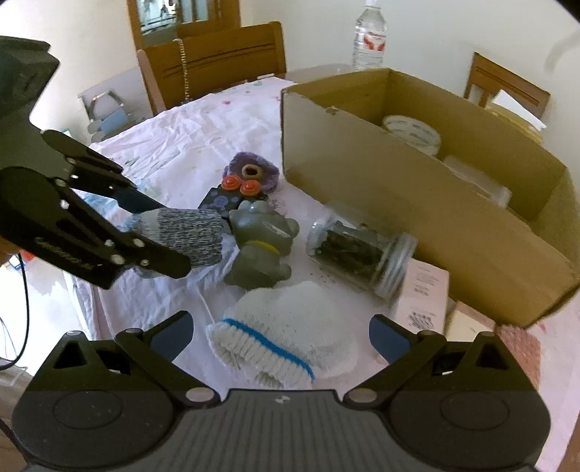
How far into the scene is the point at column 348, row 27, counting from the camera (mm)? 1181 mm
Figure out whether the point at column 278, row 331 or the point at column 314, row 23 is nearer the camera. the point at column 278, row 331
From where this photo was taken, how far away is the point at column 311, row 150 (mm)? 244 mm
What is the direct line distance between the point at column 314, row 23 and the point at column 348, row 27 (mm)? 241 mm
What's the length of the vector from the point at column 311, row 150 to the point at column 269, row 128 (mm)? 167 mm
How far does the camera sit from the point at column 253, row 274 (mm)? 188 mm
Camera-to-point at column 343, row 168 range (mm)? 226 mm
